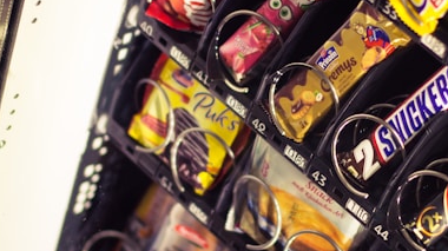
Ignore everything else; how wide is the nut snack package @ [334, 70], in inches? 1.6 in
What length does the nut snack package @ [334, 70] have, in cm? 12.0 cm
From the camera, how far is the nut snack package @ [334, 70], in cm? 108.1 cm
